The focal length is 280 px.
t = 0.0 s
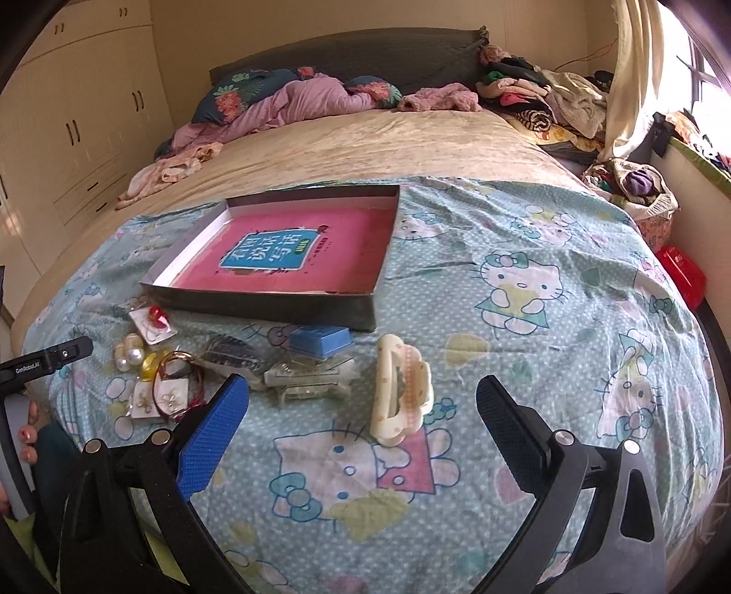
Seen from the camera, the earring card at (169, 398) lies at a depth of 19.4 centimetres.
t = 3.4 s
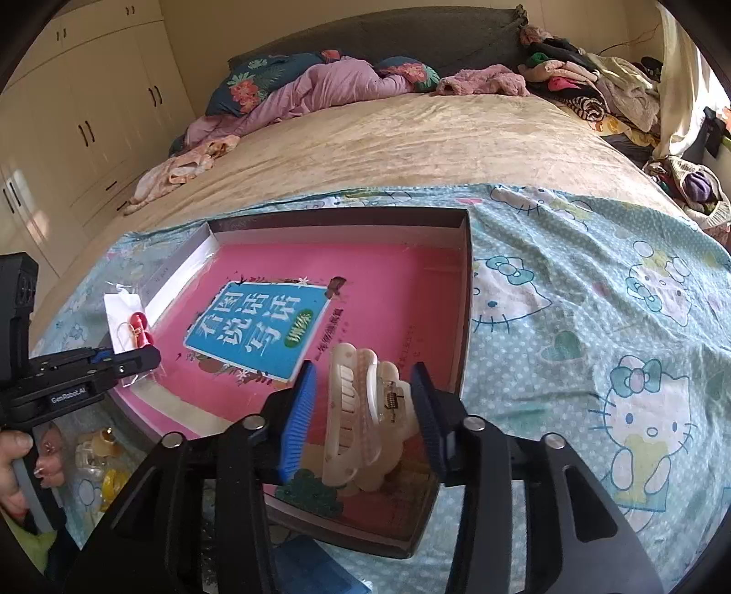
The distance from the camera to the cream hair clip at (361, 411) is 11.9 centimetres.
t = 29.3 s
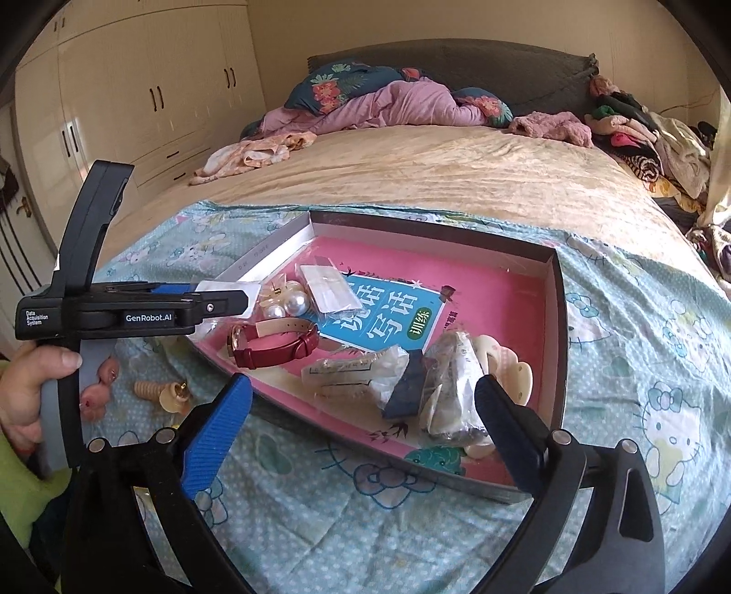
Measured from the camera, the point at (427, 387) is 13.4 centimetres away.
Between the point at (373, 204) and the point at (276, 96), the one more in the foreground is the point at (373, 204).
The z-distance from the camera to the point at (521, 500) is 10.8 centimetres.
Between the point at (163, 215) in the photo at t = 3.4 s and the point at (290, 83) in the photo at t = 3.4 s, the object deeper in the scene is the point at (290, 83) in the photo at t = 3.4 s.
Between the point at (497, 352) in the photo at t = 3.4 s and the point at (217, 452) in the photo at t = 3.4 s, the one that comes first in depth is the point at (217, 452) in the photo at t = 3.4 s.
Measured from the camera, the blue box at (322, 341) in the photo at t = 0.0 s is 19.0 centimetres away.
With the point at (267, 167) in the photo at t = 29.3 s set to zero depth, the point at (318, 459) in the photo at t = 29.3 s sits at -65.8 centimetres.
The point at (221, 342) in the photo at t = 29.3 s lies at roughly 23.6 centimetres from the camera.
